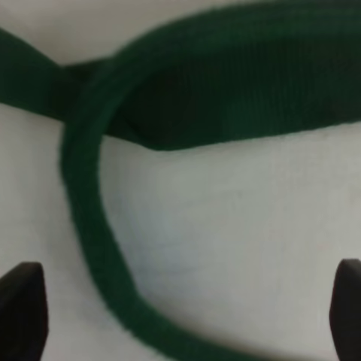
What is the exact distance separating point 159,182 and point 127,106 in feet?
0.14

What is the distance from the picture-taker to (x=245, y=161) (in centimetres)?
22.6

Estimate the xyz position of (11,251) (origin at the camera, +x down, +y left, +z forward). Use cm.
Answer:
(3.8, 9.1, 24.6)

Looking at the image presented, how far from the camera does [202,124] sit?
0.21 m

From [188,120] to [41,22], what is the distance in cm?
8.2

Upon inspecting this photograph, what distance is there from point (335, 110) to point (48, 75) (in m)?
0.13

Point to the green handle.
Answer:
[93,226]

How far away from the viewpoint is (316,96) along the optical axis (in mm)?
204

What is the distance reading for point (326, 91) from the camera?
204mm

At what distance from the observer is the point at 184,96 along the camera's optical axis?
207mm

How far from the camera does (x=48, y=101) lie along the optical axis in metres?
0.21

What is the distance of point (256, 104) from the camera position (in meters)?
0.21

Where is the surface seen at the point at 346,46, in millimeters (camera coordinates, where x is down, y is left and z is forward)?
(-57, -71, 198)

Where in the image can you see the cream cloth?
(247, 226)

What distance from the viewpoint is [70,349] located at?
0.26 metres

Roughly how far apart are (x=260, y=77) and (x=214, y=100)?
0.02m
